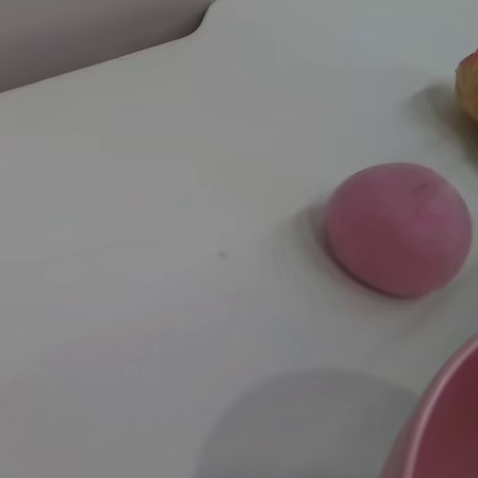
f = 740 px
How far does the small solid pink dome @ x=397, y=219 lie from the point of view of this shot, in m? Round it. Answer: 0.33
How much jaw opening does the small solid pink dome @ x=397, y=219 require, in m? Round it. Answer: 0.06
